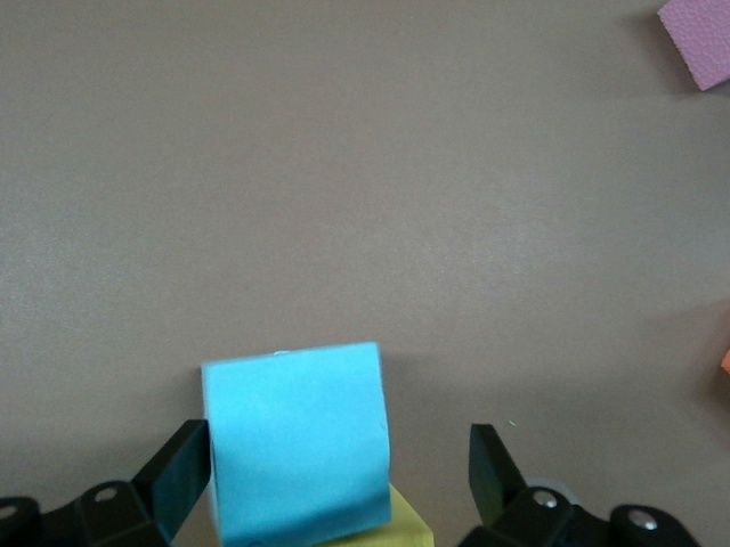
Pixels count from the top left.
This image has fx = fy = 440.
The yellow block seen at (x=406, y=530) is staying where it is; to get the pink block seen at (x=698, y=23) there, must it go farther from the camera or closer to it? Closer
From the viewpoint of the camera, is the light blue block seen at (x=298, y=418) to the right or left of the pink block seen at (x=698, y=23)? Left
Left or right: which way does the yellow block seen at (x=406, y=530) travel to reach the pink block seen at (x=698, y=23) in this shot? Right
